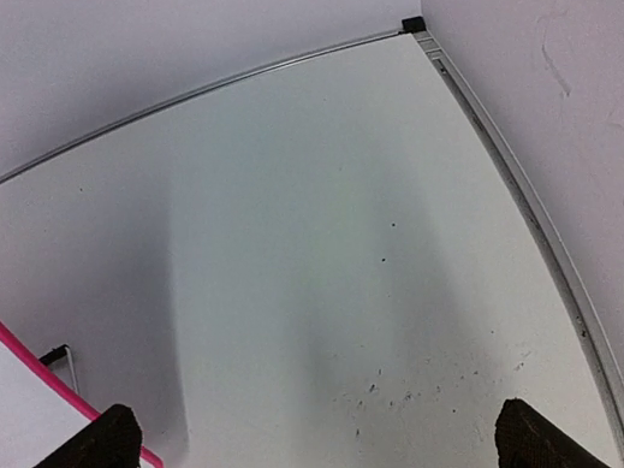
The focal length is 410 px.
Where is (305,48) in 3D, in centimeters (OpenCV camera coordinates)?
(-0.9, -26.4, 55.1)

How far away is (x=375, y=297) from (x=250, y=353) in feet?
0.353

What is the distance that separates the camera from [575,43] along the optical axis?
0.222m

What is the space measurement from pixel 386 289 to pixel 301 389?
0.330 feet

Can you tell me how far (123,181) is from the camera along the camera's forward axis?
0.470 meters

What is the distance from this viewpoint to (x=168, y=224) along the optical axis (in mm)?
411

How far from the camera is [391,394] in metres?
0.275

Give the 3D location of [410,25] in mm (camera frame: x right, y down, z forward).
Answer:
(137, -290, 518)

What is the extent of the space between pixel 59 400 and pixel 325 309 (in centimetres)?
20.3

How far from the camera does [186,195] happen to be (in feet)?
1.401

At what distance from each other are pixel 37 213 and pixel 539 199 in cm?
60.3

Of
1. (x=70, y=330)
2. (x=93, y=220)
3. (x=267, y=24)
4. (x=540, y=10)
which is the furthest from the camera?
(x=267, y=24)

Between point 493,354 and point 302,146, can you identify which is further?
point 302,146

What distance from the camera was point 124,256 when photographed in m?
0.404

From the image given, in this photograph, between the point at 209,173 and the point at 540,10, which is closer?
the point at 540,10

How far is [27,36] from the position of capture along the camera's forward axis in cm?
43.2

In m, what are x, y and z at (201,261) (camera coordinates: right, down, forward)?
(-0.103, 0.026, 0.375)

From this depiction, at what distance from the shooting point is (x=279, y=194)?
39.6 cm

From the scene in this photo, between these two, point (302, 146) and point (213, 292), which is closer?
point (213, 292)

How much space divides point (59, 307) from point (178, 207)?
17.5cm

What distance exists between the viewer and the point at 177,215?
0.415 m

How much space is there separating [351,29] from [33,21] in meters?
0.447

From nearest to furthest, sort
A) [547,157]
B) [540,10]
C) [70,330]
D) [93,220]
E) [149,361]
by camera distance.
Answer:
[540,10], [547,157], [149,361], [70,330], [93,220]
